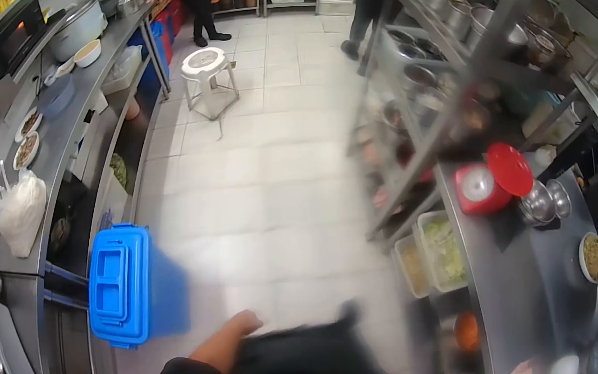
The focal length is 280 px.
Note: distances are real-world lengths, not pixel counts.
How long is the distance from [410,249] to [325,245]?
0.461m

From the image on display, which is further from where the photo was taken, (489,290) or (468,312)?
(468,312)

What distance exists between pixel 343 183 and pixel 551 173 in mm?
1241

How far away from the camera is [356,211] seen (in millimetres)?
1608

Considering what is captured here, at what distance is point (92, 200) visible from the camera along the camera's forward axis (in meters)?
1.137

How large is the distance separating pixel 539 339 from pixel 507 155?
1.855ft

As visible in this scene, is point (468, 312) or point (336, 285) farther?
point (336, 285)

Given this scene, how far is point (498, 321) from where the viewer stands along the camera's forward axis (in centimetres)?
52.7

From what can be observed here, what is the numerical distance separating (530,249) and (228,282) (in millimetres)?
1365

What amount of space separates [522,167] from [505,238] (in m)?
0.225

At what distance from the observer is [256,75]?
2359mm

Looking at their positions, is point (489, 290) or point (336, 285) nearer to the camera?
point (489, 290)

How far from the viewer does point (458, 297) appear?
0.803 m

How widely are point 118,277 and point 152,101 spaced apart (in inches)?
62.22

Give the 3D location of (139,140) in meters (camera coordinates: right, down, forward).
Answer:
(-1.199, -0.354, 1.792)

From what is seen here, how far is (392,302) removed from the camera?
1.295 m

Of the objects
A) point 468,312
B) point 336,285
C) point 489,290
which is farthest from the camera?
point 336,285

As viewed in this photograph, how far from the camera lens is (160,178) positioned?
185.2 cm

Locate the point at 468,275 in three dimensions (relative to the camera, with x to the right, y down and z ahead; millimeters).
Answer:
(452, 238, 619)

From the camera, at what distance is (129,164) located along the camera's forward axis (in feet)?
5.474

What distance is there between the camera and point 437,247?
957 millimetres

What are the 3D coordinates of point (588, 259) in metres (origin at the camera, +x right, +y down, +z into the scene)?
(1.012, 0.244, 0.542)

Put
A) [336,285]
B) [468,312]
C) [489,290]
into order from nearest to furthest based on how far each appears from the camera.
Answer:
[489,290]
[468,312]
[336,285]
